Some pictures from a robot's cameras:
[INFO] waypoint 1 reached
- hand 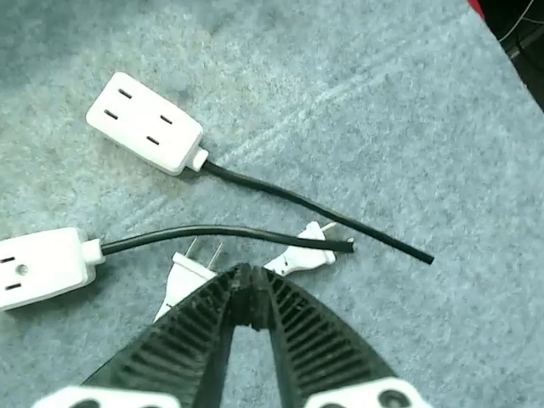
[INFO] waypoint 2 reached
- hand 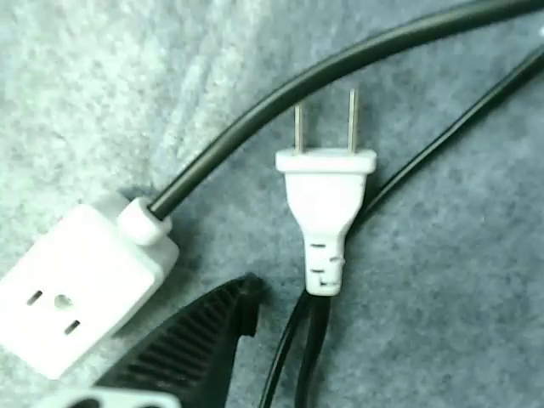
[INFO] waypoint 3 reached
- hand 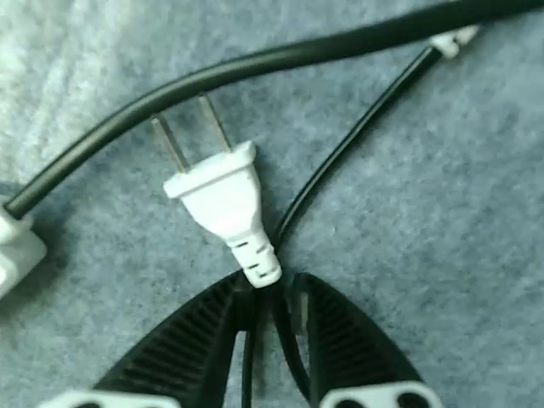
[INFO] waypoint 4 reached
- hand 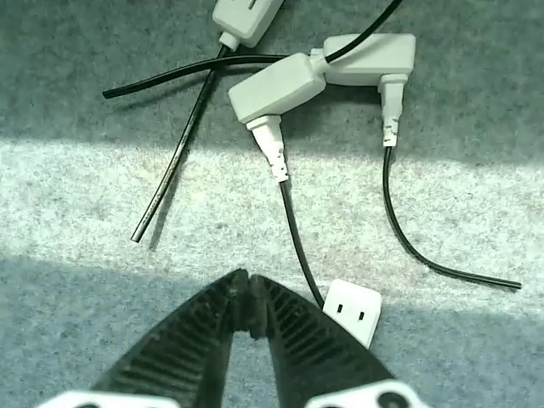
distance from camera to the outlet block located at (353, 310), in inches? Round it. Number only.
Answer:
9
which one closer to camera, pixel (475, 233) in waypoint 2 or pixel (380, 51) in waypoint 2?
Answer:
pixel (380, 51) in waypoint 2
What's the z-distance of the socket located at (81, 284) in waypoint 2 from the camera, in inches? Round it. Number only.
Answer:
4
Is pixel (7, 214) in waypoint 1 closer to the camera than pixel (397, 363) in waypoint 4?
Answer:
yes
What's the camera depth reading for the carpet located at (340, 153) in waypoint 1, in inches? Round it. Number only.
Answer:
9
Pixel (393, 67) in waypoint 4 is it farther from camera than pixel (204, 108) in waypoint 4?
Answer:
no
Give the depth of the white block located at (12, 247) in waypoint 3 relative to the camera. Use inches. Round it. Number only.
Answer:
4
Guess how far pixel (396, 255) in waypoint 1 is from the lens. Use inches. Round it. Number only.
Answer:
9
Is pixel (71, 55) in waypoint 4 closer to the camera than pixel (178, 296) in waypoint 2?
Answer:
no
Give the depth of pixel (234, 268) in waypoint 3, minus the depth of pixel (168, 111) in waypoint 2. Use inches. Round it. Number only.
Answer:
1
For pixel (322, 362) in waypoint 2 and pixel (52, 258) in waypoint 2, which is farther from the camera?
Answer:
pixel (322, 362) in waypoint 2
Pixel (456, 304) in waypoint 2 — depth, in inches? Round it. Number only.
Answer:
5
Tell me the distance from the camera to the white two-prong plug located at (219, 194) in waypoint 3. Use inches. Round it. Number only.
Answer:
4
